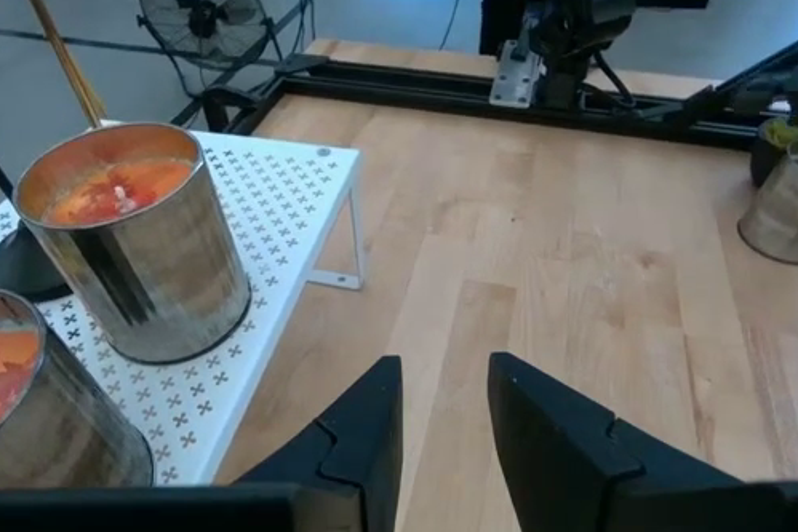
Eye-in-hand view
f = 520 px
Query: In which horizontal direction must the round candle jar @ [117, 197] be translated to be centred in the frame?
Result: right
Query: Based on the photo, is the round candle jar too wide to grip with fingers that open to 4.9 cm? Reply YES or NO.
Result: YES
